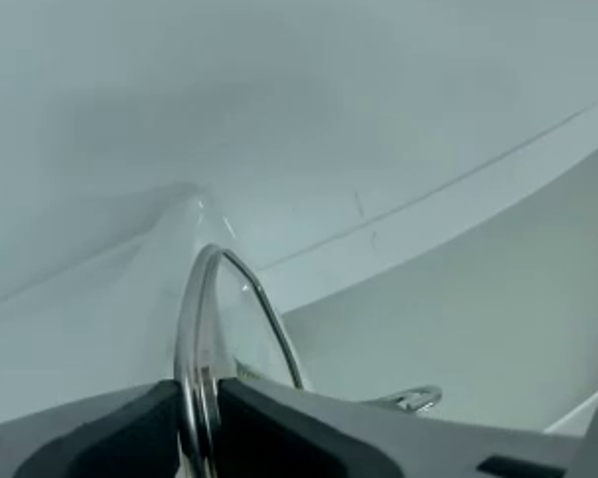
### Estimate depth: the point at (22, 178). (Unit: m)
0.351 m

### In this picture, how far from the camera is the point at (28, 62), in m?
0.300 m

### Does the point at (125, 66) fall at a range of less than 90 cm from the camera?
yes

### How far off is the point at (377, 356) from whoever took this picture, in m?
0.815 m

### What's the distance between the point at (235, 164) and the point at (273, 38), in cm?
19.2 cm

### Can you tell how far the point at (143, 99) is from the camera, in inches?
14.5 in

